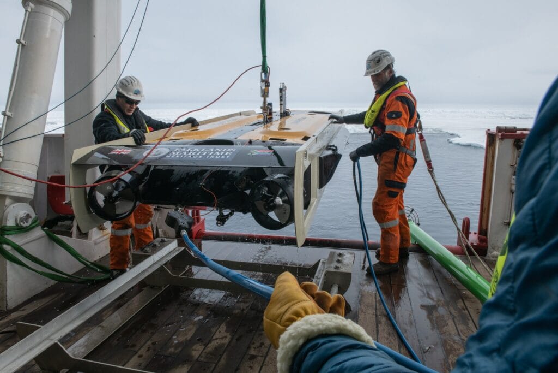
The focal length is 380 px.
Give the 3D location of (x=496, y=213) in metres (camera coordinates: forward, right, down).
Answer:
(3.51, 1.99, 0.25)

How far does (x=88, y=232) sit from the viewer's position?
11.5 feet

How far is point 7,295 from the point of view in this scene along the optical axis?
2.68m

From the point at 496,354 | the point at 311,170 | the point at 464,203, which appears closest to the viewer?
the point at 496,354

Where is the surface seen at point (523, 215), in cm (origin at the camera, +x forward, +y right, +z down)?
(40, 25, 3)

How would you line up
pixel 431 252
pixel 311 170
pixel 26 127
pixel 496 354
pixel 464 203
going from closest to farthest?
pixel 496 354 → pixel 311 170 → pixel 26 127 → pixel 431 252 → pixel 464 203

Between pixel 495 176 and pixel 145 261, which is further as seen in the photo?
pixel 495 176

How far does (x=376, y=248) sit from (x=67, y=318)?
8.92 feet

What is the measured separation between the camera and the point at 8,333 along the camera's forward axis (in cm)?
238

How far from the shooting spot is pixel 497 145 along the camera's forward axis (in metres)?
3.46

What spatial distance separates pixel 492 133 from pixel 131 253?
3.51 metres

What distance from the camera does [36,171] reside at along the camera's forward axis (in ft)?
9.30

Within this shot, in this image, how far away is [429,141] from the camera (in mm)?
13555

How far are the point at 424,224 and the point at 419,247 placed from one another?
184 centimetres

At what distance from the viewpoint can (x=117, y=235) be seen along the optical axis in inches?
124

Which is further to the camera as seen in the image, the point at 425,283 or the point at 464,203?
the point at 464,203

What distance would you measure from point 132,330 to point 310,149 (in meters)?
1.59

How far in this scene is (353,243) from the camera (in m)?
3.89

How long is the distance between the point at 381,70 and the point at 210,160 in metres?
1.87

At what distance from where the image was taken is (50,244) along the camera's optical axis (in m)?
3.04

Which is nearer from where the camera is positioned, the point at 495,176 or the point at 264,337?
the point at 264,337

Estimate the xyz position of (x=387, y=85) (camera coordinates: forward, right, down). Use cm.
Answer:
(323, 91, -85)

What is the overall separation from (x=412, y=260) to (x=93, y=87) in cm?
333
